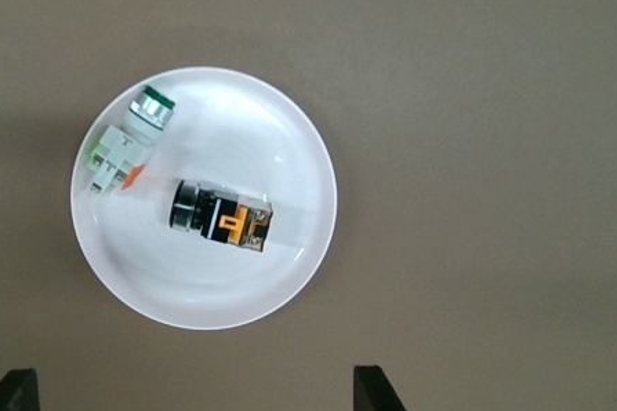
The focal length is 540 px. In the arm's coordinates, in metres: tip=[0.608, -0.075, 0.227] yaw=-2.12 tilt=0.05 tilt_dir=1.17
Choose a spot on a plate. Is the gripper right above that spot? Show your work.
Plate: pixel (200, 295)
Going straight down, the gripper lands at: (225, 237)
Gap right in the image: about -0.020 m
Gap up in the image: about -0.051 m
Image right, in the arm's axes = (cos(yaw), sin(yaw)) = (cos(-2.12), sin(-2.12)) = (-0.522, -0.853)
Image up, in the arm's axes = (-sin(yaw), cos(yaw)) = (0.853, -0.522)
Move = gap right * image right + gap up * image up = -0.020 * (-0.522, -0.853) + (-0.051) * (0.853, -0.522) = (-0.033, 0.044) m
Goal = tip + move = (0.608, -0.075) + (-0.033, 0.044) = (0.575, -0.031) m
Distance to move = sqrt((-0.033)^2 + 0.044^2) = 0.055 m
Lined up (within 0.02 m)? 0.055 >= 0.02, so no
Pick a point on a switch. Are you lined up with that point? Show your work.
Switch: pixel (221, 217)
Going straight down, the gripper lands at: (225, 237)
Gap right in the image: about -0.002 m
Gap up in the image: about 0.014 m
Image right, in the arm's axes = (cos(yaw), sin(yaw)) = (cos(-2.12), sin(-2.12)) = (-0.522, -0.853)
Image up, in the arm's axes = (-sin(yaw), cos(yaw)) = (0.853, -0.522)
Move = gap right * image right + gap up * image up = -0.002 * (-0.522, -0.853) + 0.014 * (0.853, -0.522) = (0.013, -0.006) m
Goal = tip + move = (0.608, -0.075) + (0.013, -0.006) = (0.621, -0.081) m
Distance to move = sqrt(0.013^2 + (-0.006)^2) = 0.014 m
Lined up (within 0.02 m)? 0.014 < 0.02, so yes
